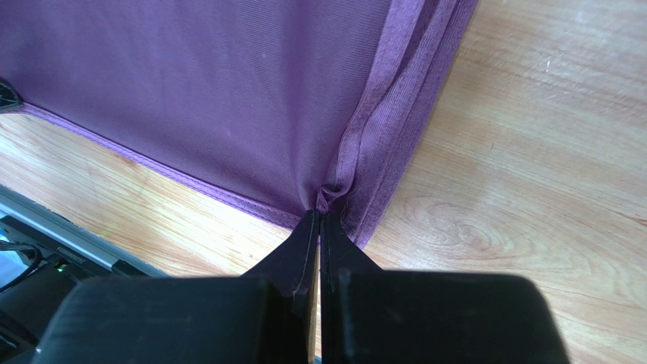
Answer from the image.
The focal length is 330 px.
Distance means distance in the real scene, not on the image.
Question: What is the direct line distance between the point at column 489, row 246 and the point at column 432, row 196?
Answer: 33 millimeters.

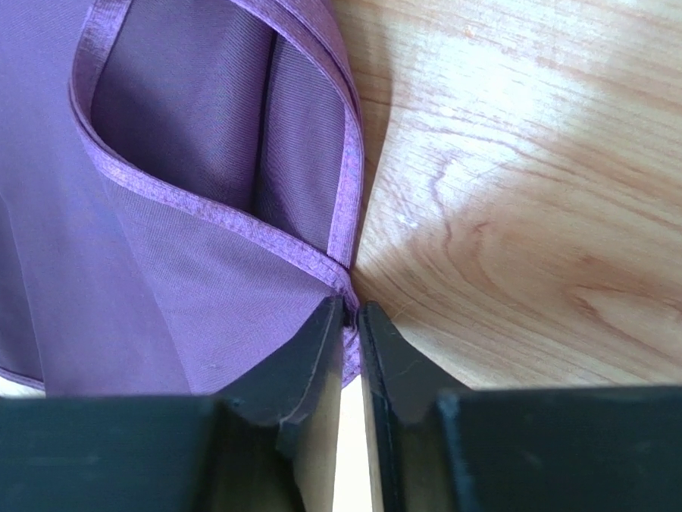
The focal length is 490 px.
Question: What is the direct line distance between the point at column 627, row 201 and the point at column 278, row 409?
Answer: 83 millimeters.

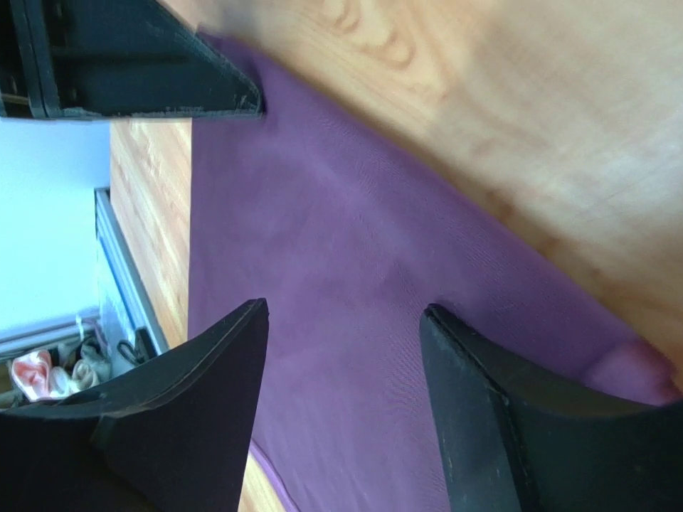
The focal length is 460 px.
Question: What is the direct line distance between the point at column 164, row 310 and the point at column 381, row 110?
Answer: 361 millimeters.

